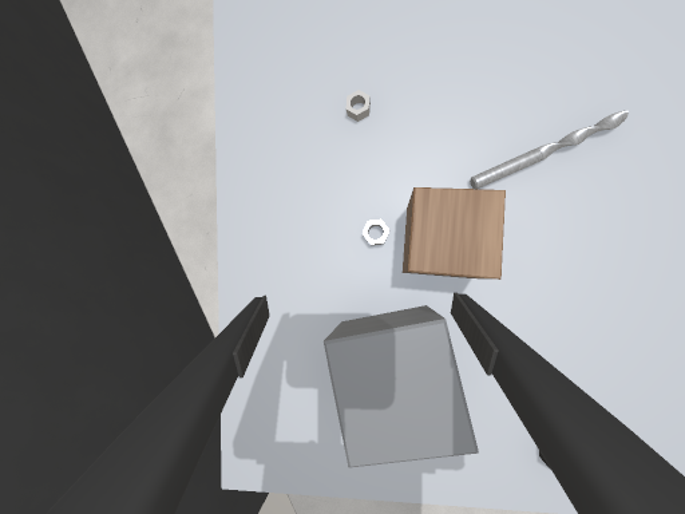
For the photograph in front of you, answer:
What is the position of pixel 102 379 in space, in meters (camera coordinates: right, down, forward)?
(-0.313, 0.159, 0.342)

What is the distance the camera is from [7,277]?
30.9cm

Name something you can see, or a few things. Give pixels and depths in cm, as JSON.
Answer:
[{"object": "cube", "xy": [455, 233], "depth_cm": 13.2}, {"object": "nut", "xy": [372, 225], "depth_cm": 17.9}, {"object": "block", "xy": [398, 388], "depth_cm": 11.9}]

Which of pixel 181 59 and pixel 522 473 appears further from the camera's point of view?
pixel 181 59

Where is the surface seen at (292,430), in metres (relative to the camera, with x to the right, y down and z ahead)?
(-0.035, 0.121, 0.183)

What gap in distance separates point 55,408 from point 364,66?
461 mm

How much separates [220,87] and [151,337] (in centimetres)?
41.3

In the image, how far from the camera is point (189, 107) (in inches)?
8.49

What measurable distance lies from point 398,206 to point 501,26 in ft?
0.465

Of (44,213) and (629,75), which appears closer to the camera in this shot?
(629,75)

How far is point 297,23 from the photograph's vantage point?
0.671 feet

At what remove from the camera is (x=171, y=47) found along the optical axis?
0.223 meters

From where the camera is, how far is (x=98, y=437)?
0.308m

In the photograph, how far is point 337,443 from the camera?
17.7 centimetres

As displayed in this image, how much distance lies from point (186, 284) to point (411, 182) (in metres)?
0.566

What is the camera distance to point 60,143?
47.4cm

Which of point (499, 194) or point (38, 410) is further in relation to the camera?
point (38, 410)

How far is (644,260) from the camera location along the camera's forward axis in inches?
6.18
